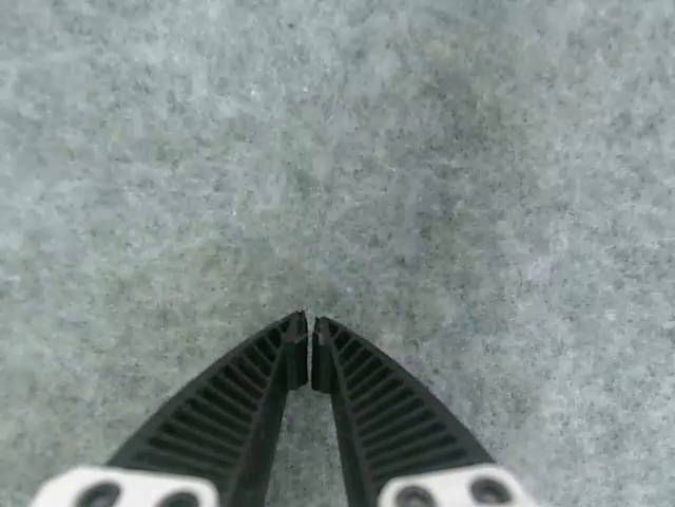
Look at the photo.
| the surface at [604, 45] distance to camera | 15.8 centimetres |
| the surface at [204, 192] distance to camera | 12.9 centimetres |
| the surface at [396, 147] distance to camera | 14.1 centimetres |
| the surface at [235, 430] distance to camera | 8.9 centimetres |
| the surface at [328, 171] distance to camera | 13.6 centimetres |
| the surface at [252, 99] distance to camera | 13.2 centimetres |
